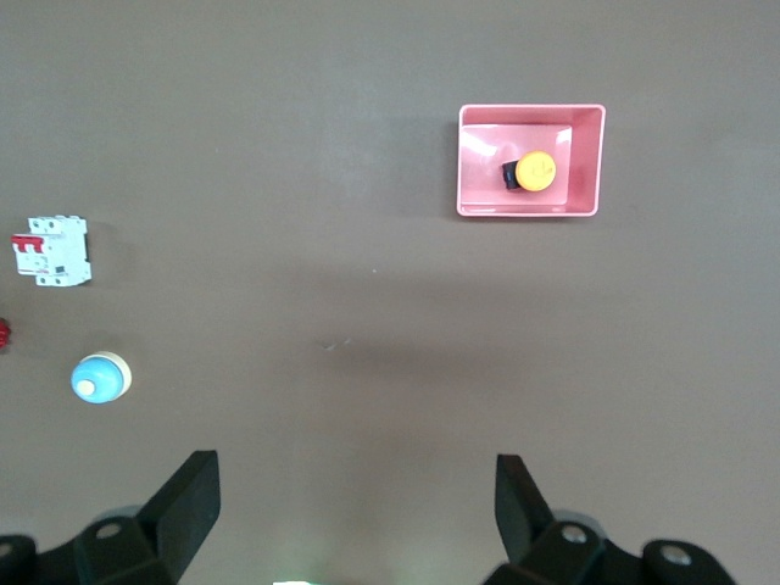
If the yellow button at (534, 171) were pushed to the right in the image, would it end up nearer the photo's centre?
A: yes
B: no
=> B
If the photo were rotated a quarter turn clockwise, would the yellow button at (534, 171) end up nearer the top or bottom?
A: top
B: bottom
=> B
